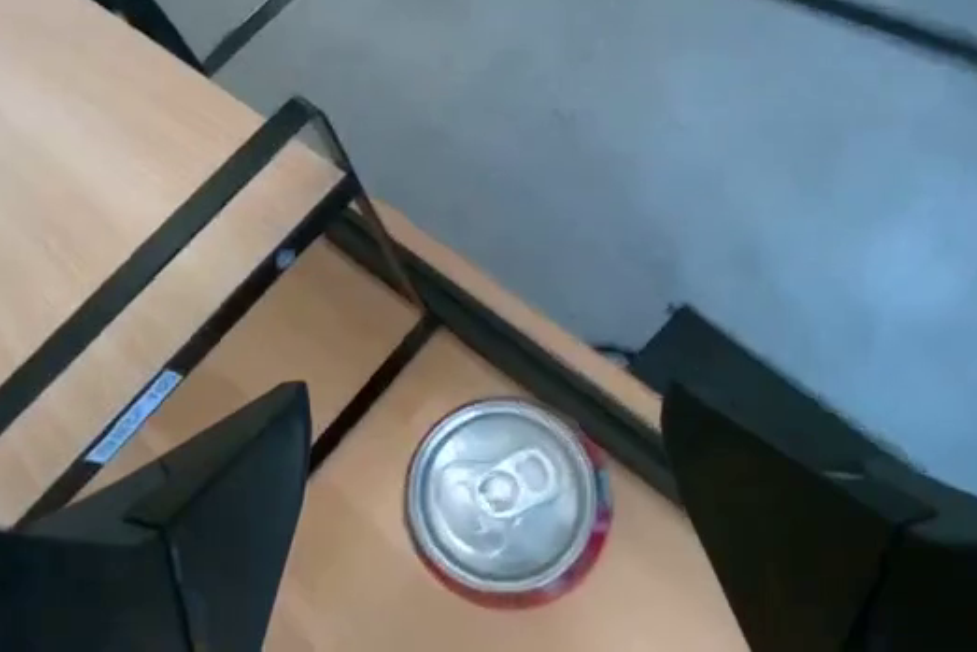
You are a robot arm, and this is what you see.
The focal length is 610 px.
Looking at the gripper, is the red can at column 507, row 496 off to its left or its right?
Right.

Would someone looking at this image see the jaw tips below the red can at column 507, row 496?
No.

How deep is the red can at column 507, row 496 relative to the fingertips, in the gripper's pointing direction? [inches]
Approximately 1.5 inches.

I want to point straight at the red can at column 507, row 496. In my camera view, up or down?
Down.

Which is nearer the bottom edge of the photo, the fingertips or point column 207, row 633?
Point column 207, row 633.

